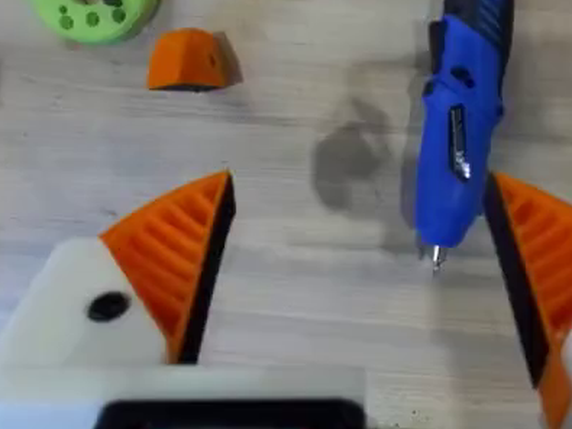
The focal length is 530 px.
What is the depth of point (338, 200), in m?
0.394
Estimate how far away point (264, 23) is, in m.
0.380
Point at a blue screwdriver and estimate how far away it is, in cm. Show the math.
Pixel: (472, 29)
Endpoints: (423, 100), (502, 109)
Apparent size = √((502 − 423)² + (109 − 100)²) = 80 px
True size ≈ 5.2 cm
Distance = focal length × true size / apparent size = 530 × 5.2 / 80 = 34.5 cm
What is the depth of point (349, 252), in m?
0.399
